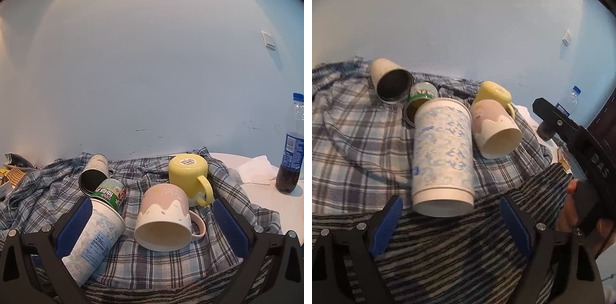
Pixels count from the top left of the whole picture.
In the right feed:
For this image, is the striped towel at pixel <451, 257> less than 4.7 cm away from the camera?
nope

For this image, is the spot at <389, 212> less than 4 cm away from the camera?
nope

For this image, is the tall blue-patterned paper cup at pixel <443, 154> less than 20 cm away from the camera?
yep

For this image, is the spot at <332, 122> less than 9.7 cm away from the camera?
nope

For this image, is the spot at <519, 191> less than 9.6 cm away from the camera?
nope

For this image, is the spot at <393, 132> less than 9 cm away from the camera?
nope

